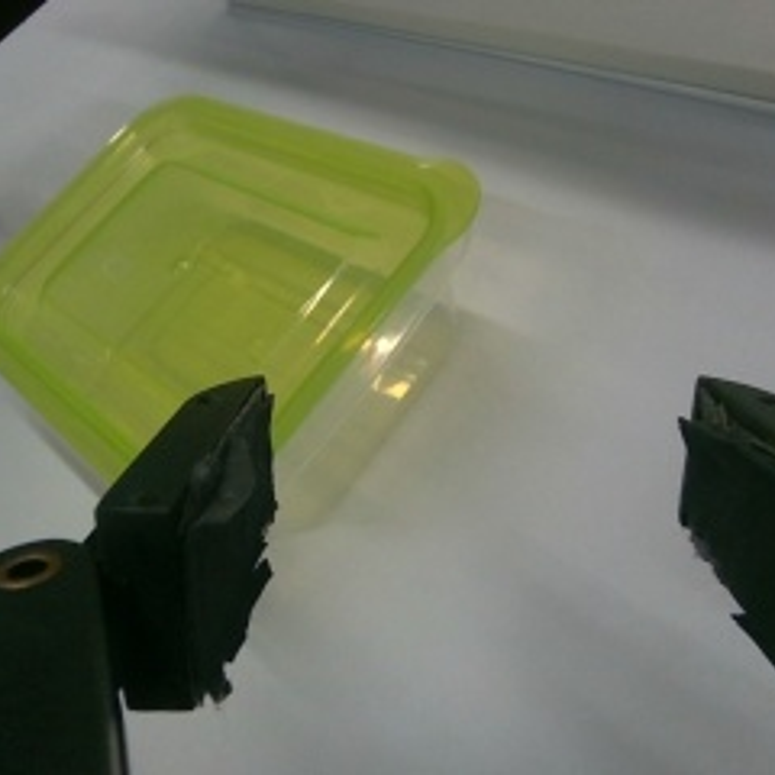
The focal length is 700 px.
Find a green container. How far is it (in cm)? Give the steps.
Location: (227, 259)
Opposite edges: (77, 451), (375, 146)
Apparent size = √((375 - 77)² + (451 - 146)²) = 426 px
True size ≈ 11.6 cm
Distance from the camera = focal length · true size / apparent size = 700 · 11.6 / 426 = 19.1 cm
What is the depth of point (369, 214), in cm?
19.1
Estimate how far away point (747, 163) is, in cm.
21.1
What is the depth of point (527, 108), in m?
0.26
